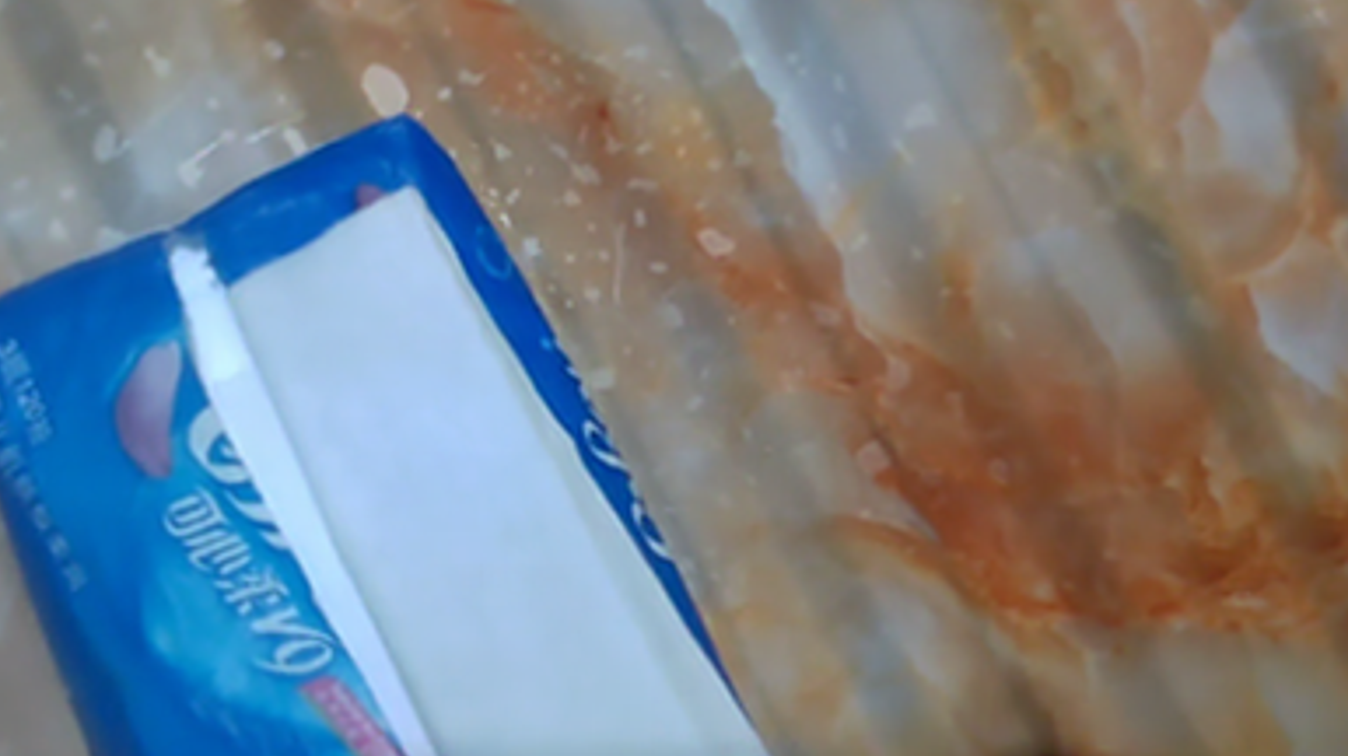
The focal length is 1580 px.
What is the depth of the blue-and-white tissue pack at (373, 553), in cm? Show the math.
Physical size ≈ 9.7 cm
Endpoints: (73, 693), (609, 444)
Apparent size = √((609 − 73)² + (693 − 444)²) = 591 px
Depth = focal length × physical size ÷ apparent size = 1580 × 9.7 ÷ 591 = 25.9 cm
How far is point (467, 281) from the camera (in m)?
0.261
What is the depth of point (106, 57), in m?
0.312
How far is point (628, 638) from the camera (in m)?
0.254
